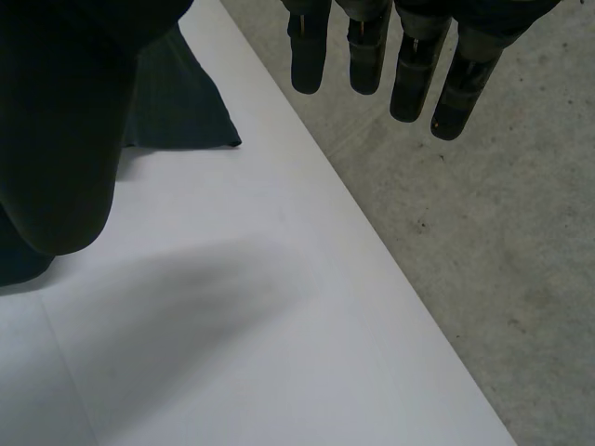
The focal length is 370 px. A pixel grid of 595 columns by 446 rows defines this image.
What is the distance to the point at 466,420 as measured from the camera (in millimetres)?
504

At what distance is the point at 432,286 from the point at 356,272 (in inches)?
6.92

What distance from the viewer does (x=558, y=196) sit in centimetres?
51.9

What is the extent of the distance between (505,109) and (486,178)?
0.348ft

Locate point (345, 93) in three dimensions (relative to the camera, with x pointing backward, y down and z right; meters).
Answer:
(-0.683, -0.237, 0.096)

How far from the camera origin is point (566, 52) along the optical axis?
0.497 meters

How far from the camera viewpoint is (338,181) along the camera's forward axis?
2.262 ft

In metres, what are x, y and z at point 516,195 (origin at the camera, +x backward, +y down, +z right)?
(-0.548, -0.037, 0.335)

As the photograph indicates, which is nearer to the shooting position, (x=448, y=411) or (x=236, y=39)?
(x=448, y=411)

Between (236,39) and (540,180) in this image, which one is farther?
(236,39)

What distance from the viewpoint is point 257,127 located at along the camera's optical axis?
1.979ft

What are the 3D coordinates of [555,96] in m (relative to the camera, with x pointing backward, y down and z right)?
(-0.509, -0.174, 0.367)

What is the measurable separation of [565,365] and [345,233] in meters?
0.376

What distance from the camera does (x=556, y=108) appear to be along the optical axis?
51.0 centimetres

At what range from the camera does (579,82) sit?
492 millimetres

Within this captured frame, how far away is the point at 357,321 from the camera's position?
0.470m

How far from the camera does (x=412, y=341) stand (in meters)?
0.536

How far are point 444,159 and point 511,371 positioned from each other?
0.354 metres

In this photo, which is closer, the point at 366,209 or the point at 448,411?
the point at 448,411

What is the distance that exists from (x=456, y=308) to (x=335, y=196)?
0.277 metres

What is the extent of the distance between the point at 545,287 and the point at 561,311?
0.130 ft
